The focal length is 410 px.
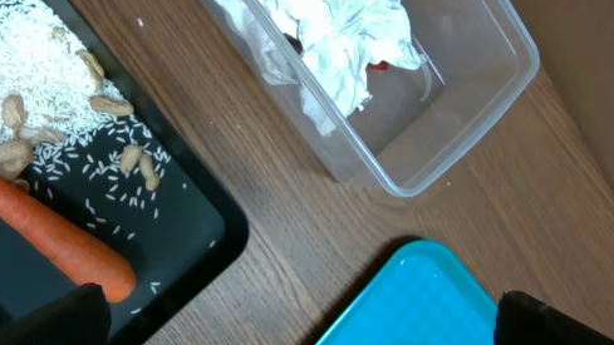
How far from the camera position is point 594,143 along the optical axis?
0.487m

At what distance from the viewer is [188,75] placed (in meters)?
0.326

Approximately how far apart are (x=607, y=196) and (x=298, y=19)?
445 mm

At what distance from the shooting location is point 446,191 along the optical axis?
41.1 centimetres

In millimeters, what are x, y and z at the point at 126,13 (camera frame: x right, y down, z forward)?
(-141, -124, 312)

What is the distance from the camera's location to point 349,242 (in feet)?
1.206

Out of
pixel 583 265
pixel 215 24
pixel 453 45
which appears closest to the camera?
pixel 215 24

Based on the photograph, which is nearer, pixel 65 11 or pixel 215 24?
pixel 65 11

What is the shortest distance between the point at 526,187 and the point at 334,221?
238mm

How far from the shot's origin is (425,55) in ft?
1.346

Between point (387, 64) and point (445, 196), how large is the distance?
14.6 centimetres

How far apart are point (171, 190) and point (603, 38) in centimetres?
44.4

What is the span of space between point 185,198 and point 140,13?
151 millimetres

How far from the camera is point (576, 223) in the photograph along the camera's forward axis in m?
0.477

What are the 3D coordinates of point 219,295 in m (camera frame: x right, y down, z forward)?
(-0.069, 0.097, 0.323)

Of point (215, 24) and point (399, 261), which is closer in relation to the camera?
point (215, 24)

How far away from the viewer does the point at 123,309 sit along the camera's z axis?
296 millimetres

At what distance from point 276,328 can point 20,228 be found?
200mm

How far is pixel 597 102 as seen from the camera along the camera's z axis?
0.454 m

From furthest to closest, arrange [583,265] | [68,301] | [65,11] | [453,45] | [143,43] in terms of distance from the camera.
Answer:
1. [583,265]
2. [453,45]
3. [143,43]
4. [65,11]
5. [68,301]

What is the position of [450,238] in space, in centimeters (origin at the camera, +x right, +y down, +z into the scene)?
(14.3, 6.6, 40.9)

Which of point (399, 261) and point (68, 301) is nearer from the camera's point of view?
point (68, 301)

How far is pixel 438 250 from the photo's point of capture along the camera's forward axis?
1.296 ft
